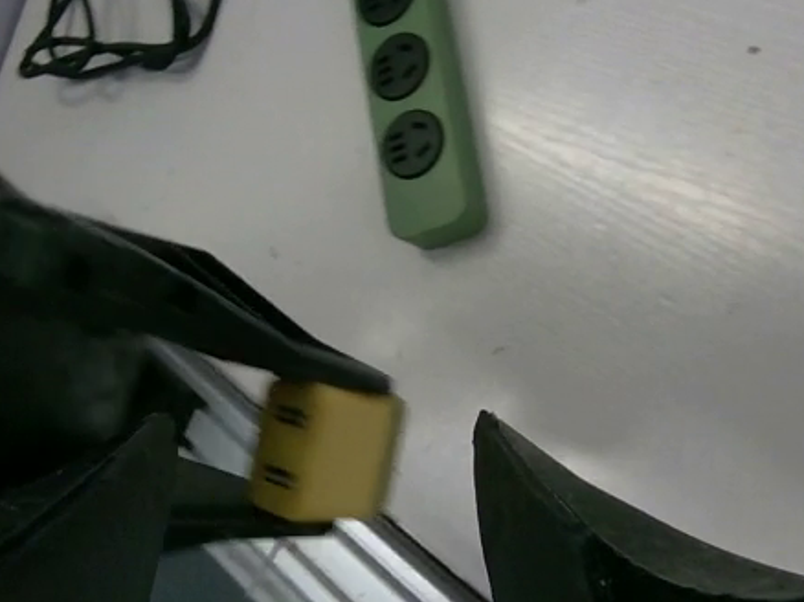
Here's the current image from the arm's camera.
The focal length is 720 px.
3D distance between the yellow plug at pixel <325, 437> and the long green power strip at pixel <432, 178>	20 cm
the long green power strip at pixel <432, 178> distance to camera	37 cm
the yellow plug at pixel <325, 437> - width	4 cm
